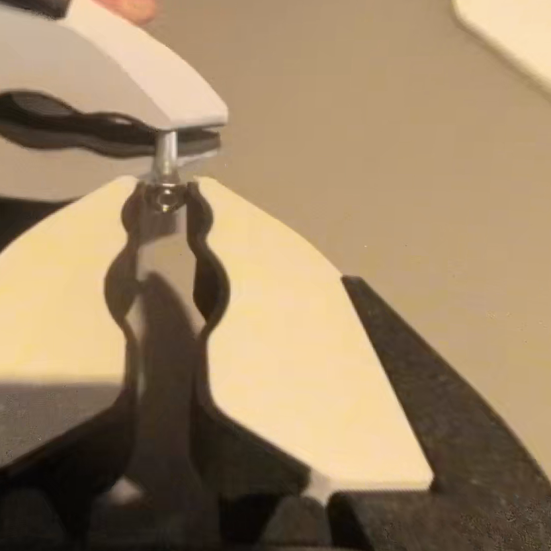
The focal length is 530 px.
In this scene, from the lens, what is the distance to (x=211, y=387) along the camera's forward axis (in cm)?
7.4

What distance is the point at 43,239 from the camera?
0.092 meters

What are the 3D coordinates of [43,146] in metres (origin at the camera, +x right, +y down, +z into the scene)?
(-0.067, -0.037, 0.139)

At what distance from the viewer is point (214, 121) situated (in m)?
0.151

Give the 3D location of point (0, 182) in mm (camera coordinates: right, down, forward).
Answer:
(-84, -28, 146)

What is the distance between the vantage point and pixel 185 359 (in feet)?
0.639

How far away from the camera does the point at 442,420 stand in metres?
0.077

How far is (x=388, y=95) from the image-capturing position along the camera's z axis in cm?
28.7

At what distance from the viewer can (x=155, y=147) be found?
143mm

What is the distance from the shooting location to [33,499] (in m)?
0.057

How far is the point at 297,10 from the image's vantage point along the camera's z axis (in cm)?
31.1
